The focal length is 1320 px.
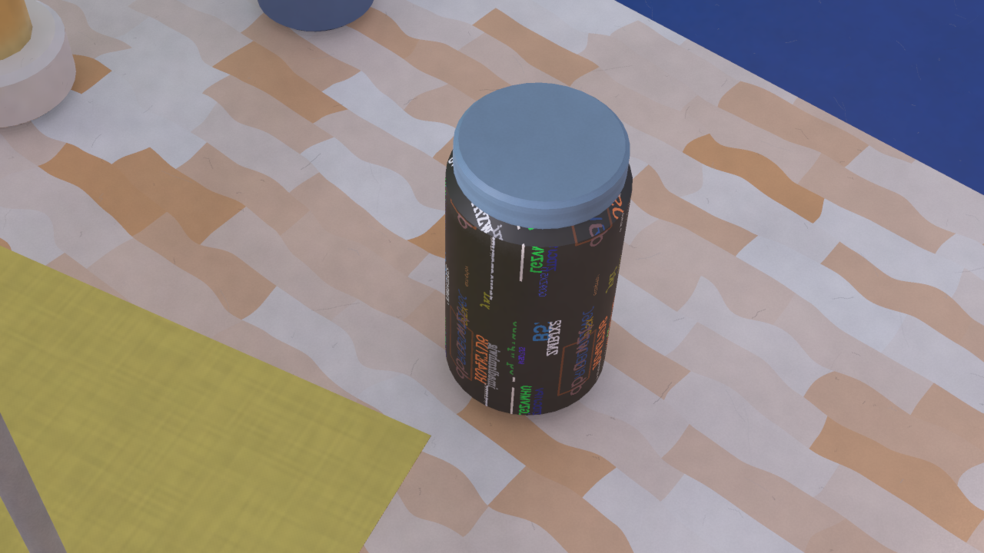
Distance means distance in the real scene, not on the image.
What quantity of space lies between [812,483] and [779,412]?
0.124 ft

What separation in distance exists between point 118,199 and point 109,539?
19.3 centimetres

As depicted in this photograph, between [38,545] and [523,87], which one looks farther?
[523,87]

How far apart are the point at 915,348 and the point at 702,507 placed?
139 mm

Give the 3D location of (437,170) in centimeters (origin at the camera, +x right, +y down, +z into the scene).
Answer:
(-2.9, -5.5, 68.6)

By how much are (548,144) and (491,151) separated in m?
0.022

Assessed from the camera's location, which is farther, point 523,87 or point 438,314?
point 438,314

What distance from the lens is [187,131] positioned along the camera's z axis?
0.698 meters

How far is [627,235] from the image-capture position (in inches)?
26.02

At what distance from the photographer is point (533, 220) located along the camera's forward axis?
1.602 ft

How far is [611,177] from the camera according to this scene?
49.1 cm

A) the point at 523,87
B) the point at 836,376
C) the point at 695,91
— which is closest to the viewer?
the point at 523,87

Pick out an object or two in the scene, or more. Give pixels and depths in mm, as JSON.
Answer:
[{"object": "jar", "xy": [533, 245], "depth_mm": 495}]

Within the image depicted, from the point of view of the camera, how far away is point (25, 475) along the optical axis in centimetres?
40.0

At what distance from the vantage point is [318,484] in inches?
22.28

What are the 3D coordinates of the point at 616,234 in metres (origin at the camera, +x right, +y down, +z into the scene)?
(0.049, -0.016, 0.515)

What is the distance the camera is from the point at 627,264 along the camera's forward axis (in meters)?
0.649

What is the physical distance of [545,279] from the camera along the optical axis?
51.1 centimetres
